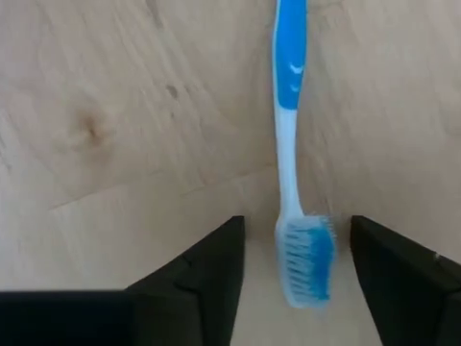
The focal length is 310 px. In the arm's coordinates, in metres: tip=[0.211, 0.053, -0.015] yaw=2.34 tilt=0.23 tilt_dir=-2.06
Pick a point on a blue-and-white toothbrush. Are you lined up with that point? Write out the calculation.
Blue-and-white toothbrush: at (289, 144)
Going straight down, the gripper lands at: (297, 226)
Gap right in the image ≈ -0.003 m
Gap up in the image ≈ 0.029 m
Image right, in the arm's axes = (cos(yaw), sin(yaw)) = (cos(2.34), sin(2.34)) = (-0.696, 0.718)
Image up, in the arm's axes = (-sin(yaw), cos(yaw)) = (-0.718, -0.696)
Move = gap right × image right + gap up × image up = -0.003 × (-0.696, 0.718) + 0.029 × (-0.718, -0.696) = (-0.019, -0.022) m
New position = tip + move = (0.211, 0.053) + (-0.019, -0.022) = (0.192, 0.031) m
Distance to move = √((-0.019)² + (-0.022)²) = 0.029 m
Lined up (within 0.02 m)? 0.029 ≥ 0.02, so no
